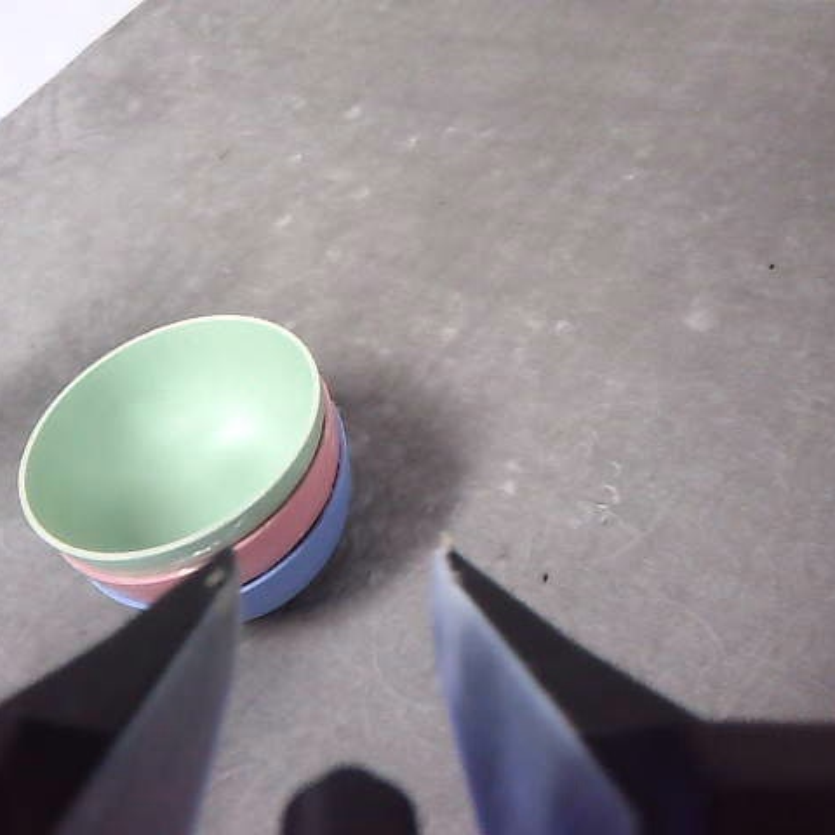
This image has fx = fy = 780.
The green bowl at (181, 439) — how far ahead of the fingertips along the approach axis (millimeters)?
About 300 mm.
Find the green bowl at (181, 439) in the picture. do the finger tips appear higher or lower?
Lower.
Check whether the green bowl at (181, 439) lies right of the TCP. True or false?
False.
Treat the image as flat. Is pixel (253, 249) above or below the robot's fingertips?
Above.
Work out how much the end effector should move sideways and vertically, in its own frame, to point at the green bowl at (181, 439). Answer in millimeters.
Left: 89 mm / down: 104 mm.
